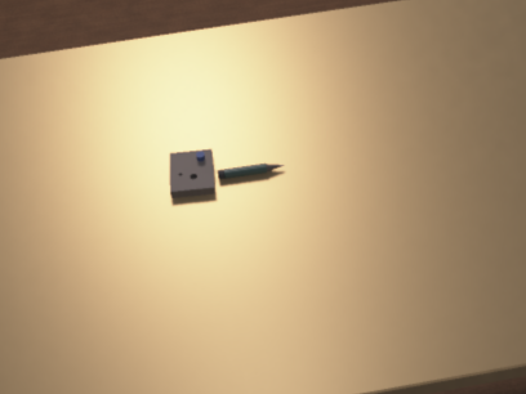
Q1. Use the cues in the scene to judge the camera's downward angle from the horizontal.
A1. 51°.

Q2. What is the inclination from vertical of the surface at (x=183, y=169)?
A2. 89°.

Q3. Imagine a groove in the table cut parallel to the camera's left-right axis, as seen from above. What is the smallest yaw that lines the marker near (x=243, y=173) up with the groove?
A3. 9°.

